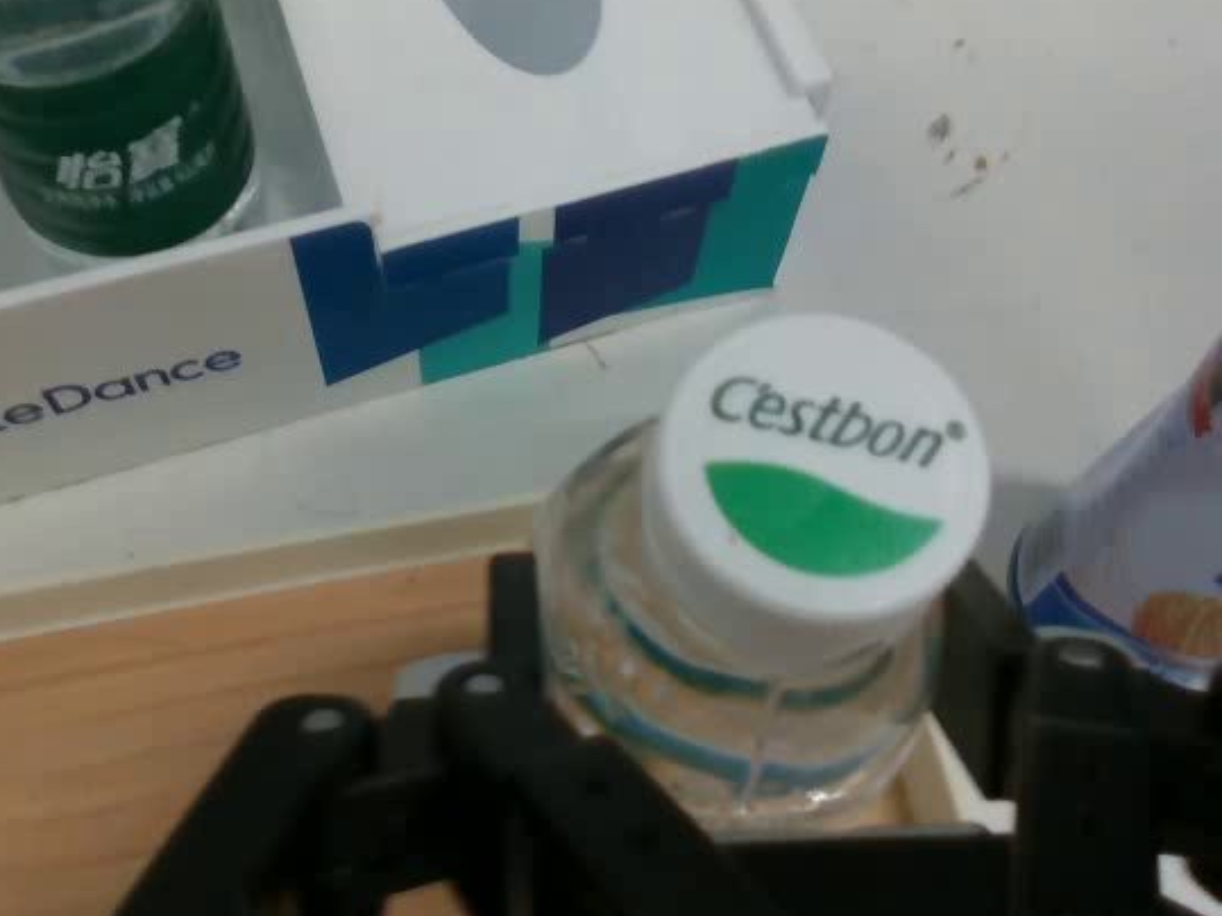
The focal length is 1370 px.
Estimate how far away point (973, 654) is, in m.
0.164
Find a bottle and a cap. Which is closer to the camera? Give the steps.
Bottle: pixel (71, 26), depth ≈ 26.1 cm
Cap: pixel (817, 465), depth ≈ 14.1 cm
Compare the depths: 14.1 < 26.1
Answer: cap
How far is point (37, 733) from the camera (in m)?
0.303
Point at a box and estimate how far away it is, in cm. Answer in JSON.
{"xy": [474, 211], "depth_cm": 28.9}
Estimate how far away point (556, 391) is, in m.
0.346
